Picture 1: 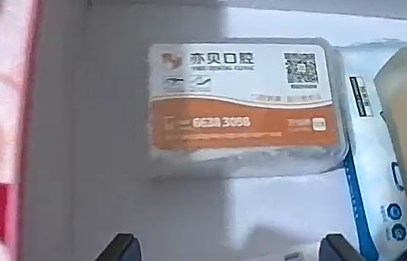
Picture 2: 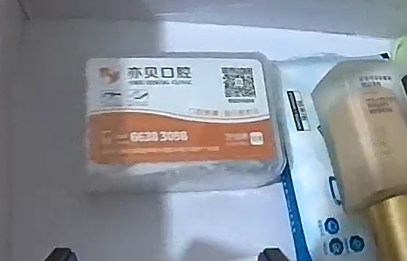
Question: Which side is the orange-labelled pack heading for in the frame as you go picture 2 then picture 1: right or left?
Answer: right

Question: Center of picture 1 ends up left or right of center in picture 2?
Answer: left

